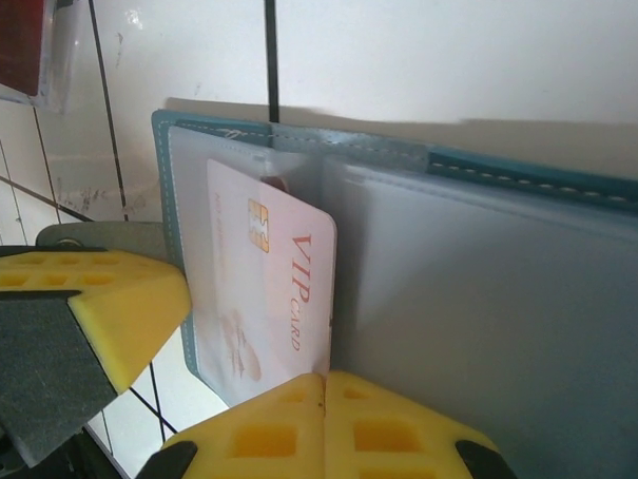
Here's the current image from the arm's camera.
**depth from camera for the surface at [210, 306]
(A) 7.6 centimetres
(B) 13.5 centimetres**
B

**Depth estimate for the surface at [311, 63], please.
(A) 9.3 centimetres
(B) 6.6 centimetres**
A

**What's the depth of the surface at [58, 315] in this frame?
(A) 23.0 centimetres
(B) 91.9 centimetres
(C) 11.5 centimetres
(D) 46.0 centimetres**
C

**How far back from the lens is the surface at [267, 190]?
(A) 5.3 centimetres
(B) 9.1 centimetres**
B

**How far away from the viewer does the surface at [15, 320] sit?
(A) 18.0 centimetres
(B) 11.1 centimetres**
B

